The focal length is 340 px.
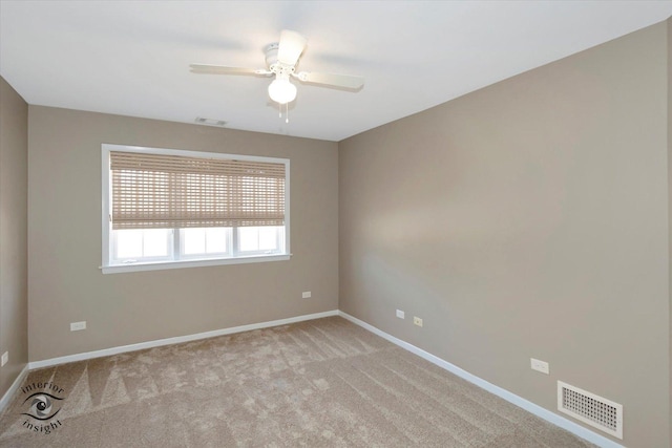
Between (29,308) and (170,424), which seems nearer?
(170,424)

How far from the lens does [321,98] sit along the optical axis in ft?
10.6

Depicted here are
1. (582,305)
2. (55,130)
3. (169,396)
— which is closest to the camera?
(582,305)

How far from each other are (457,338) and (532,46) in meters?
2.49

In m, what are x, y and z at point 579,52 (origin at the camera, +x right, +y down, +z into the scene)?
(1.65, -1.16, 2.31)

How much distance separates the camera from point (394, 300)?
4078mm

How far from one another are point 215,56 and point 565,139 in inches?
99.4

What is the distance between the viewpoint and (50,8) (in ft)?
5.90

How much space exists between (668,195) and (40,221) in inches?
199

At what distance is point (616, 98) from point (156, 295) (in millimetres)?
4559

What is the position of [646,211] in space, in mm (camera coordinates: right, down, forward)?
(1862, -76, 2045)

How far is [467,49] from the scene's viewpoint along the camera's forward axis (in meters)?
2.26

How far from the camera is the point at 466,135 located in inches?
124

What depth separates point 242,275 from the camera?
4.46 metres

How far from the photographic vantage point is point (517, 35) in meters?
2.09

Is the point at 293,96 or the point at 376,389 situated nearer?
the point at 293,96

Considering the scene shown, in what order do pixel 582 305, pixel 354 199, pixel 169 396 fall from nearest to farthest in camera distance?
pixel 582 305 → pixel 169 396 → pixel 354 199

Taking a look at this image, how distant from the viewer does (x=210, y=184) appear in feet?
14.0

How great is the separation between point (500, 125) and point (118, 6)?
2.75 m

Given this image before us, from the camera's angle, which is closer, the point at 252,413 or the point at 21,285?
the point at 252,413

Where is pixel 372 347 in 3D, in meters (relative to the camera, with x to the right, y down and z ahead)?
(0.42, 1.42, 3.92)

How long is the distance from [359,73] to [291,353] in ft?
9.49

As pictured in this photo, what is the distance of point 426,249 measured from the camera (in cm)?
362
